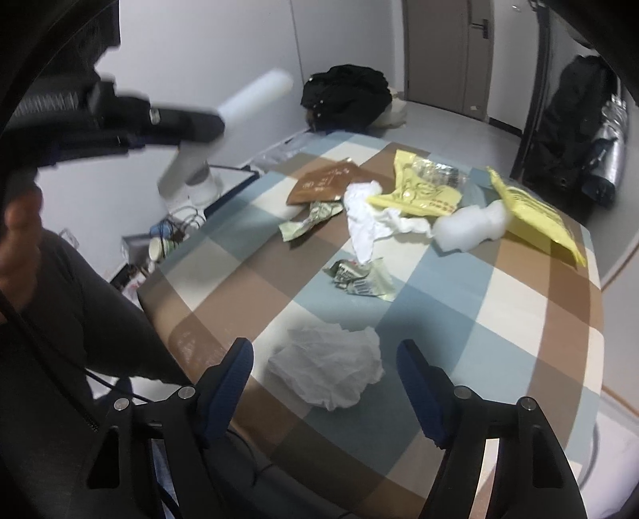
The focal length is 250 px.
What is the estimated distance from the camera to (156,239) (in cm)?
63.9

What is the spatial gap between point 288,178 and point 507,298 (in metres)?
0.277

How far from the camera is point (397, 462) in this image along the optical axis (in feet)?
0.369

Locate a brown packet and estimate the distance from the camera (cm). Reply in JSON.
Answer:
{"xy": [323, 182], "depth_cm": 26.1}

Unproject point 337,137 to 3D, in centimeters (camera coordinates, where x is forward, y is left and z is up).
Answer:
(36.2, -1.9, 23.3)

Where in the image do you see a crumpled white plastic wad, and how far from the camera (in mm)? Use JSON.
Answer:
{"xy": [328, 371], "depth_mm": 145}

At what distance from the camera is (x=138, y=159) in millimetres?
645

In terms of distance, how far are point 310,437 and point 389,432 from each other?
0.049 meters

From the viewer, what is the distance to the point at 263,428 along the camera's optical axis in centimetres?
13.4

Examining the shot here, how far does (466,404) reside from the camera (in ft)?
0.207

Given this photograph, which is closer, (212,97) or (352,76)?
(212,97)

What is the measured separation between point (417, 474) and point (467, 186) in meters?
0.302

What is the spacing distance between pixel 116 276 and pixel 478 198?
115.8 centimetres

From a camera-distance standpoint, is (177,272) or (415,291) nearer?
(415,291)

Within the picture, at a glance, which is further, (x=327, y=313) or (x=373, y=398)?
(x=327, y=313)

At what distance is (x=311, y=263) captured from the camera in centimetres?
20.9

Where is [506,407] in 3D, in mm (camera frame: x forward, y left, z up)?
(60, -63, -46)

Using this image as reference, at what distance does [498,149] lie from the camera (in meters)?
1.256

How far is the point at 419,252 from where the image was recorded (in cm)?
20.4
